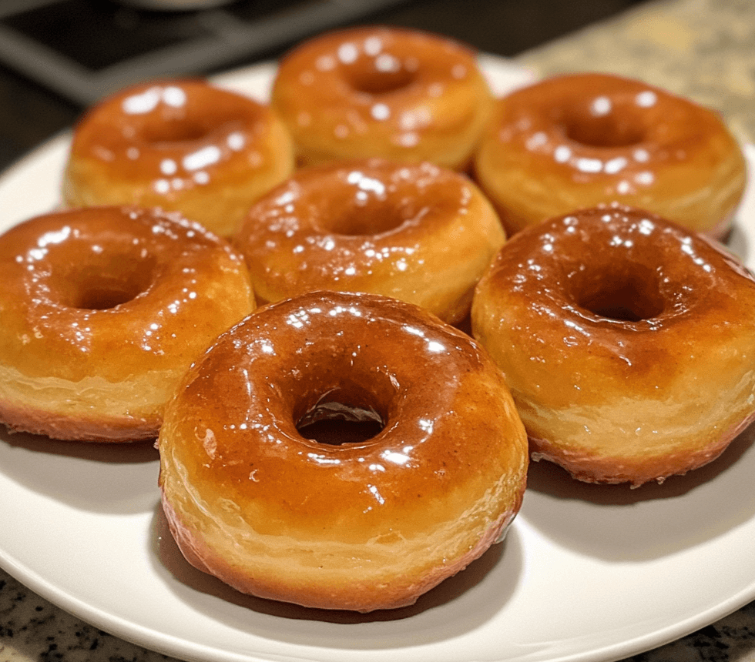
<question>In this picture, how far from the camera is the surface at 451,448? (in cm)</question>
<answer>around 33.4 cm</answer>
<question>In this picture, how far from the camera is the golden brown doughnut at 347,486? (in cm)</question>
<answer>around 32.5 cm</answer>
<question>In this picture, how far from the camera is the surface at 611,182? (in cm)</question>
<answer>around 43.9 cm</answer>
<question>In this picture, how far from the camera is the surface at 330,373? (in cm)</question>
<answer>around 36.1 cm</answer>
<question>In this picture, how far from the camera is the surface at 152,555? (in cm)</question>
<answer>around 34.8 cm</answer>
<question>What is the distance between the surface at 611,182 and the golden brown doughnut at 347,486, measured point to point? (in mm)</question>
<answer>around 165 mm</answer>
